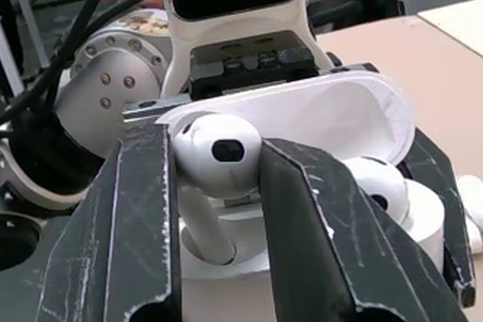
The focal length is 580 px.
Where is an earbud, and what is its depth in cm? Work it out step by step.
Position in the image: (218, 146)
Edges: (216, 114), (216, 197)
Size in the image = 197 - 114 = 83 px
Actual size ≈ 1.5 cm
Depth = focal length * actual size / size in the image = 580 * 1.5 / 83 = 10.5 cm
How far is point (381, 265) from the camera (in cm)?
6.4
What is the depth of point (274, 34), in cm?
17.5
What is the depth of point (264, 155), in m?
0.098
